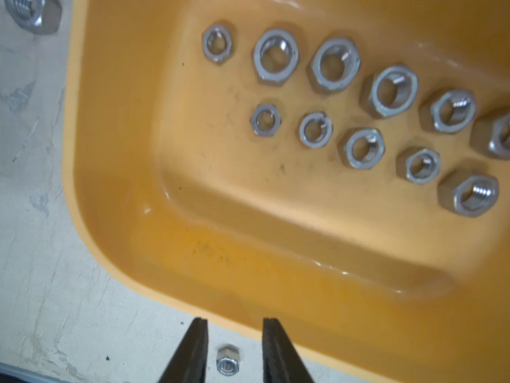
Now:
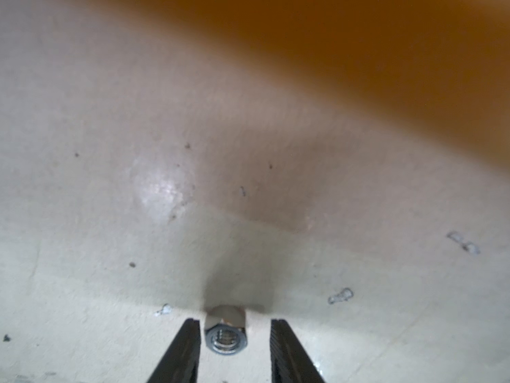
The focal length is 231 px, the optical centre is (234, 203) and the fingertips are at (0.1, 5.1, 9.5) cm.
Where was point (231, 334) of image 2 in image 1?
[230, 364]
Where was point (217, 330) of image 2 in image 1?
[223, 361]
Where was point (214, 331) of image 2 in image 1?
[221, 361]
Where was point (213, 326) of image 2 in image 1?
[221, 358]
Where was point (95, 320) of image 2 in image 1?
[157, 351]
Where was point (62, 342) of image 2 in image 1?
[137, 363]
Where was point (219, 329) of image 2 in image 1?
[224, 361]
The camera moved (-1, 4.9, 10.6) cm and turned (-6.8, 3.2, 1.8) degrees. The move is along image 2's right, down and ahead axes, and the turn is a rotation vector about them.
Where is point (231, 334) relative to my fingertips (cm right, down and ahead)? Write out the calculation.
In image 1: (230, 364)
Lens distortion: small
With the camera's turn undone = (230, 364) rotated by (6.8, -3.2, -1.8) degrees = (222, 327)
Disparity in x = 222 - 231 = -9 px, too small to triangulate
Depth ~ 10.1 cm
Right of the camera ~ -0.1 cm
Down from the camera ~ 5.4 cm
Offset = (right, down, depth) - fingertips = (-0.1, 5.4, 10.1) - (0.1, 5.1, 9.5) = (-0.2, 0.3, 0.6) cm
Between the fingers? yes
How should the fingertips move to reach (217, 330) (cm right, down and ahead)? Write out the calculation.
In image 1: (223, 361)
Lens distortion: small
With the camera's turn undone = (223, 361) rotated by (6.8, -3.2, -1.8) degrees = (215, 325)
Disparity in y = 325 - 330 = -5 px, too small to triangulate
Depth ~ 9.8 cm
Right of the camera ~ -0.7 cm
Down from the camera ~ 5.1 cm
Offset = (right, down, depth) - fingertips = (-0.7, 5.1, 9.8) - (0.1, 5.1, 9.5) = (-0.8, 0.0, 0.3) cm
Between the fingers? yes
